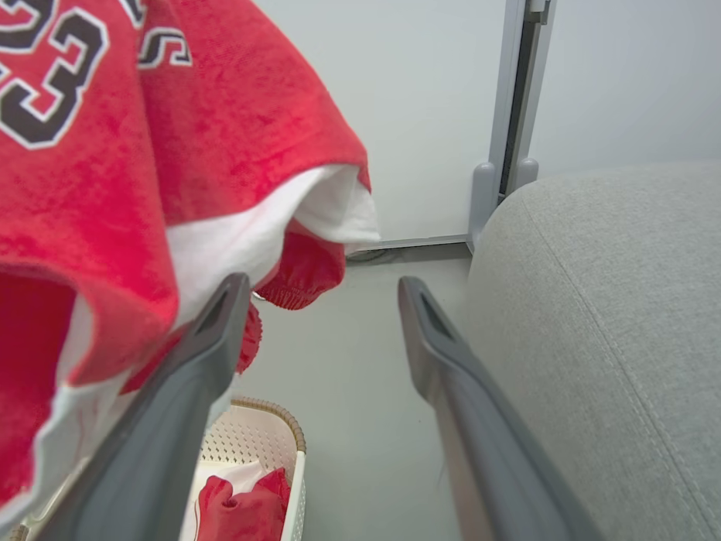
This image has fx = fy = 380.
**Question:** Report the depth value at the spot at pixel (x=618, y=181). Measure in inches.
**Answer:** 16.6 in

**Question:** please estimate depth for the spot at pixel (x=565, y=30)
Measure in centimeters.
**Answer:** 61.1 cm

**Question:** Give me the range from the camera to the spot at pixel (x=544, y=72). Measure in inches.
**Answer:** 25.6 in

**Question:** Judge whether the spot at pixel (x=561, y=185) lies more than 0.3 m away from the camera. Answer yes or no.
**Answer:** Yes

